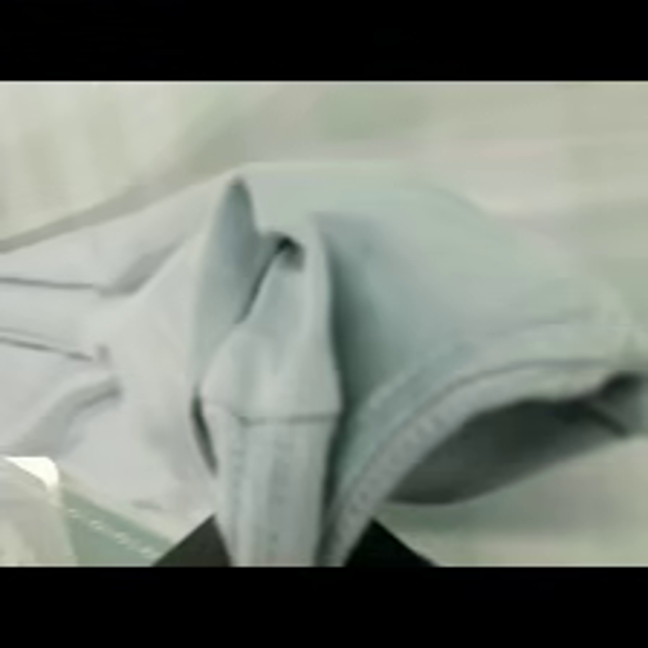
**How far does point <209, 536> lie from the point of view of this shot? In metres, please. Tell me briefly.**
0.142 metres or so.

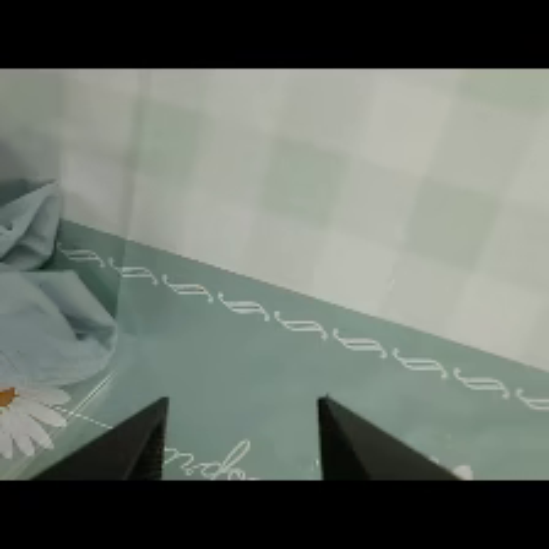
**How far does point <25, 162> lie from the point of view of this shot? In metres, please. Tell me briefly.**
0.334 metres or so.

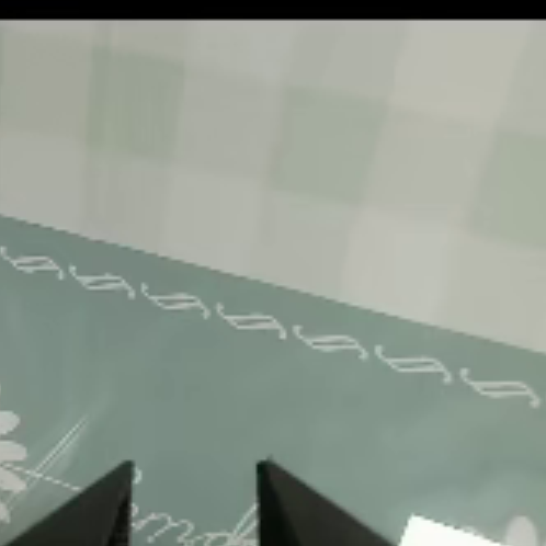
**How far does point <393, 323> lie from the point of view of this shot? In metres, please. Tell me briefly.**
0.318 metres or so.

